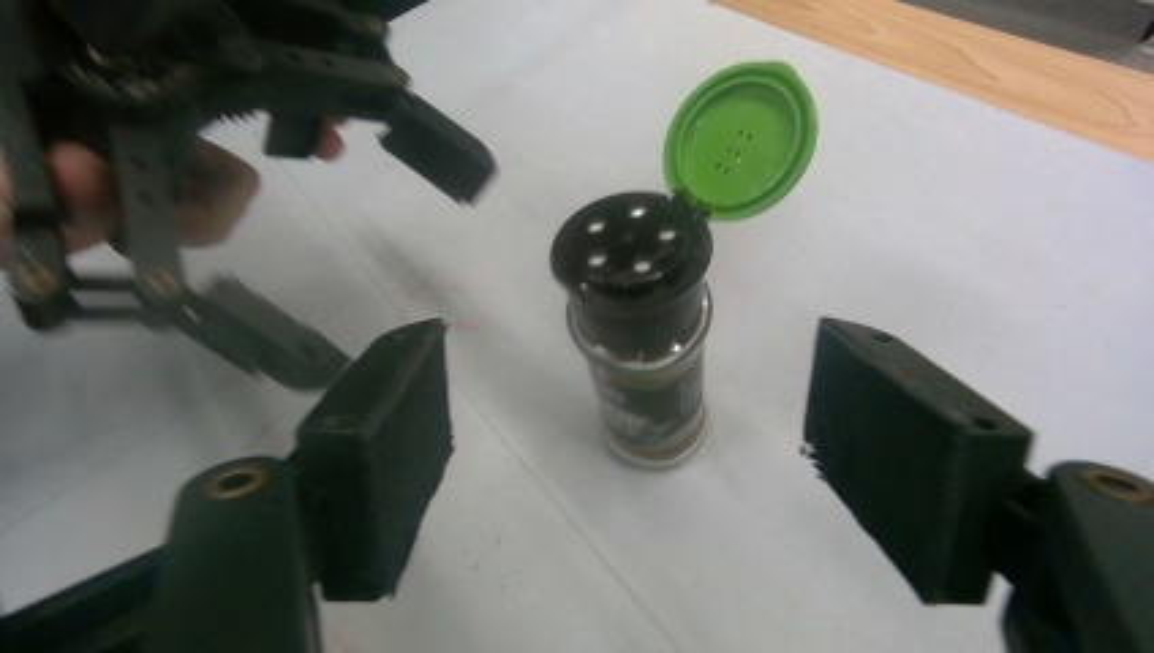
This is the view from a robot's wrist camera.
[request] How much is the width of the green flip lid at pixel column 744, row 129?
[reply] Something like 37 mm.
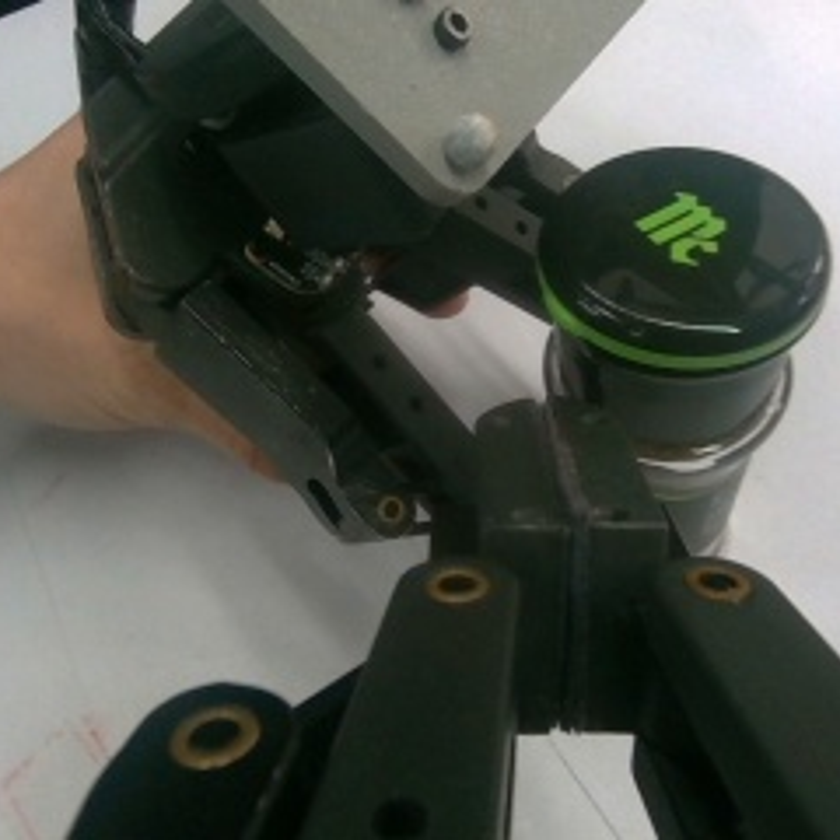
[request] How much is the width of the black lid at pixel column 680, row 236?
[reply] Something like 39 mm.
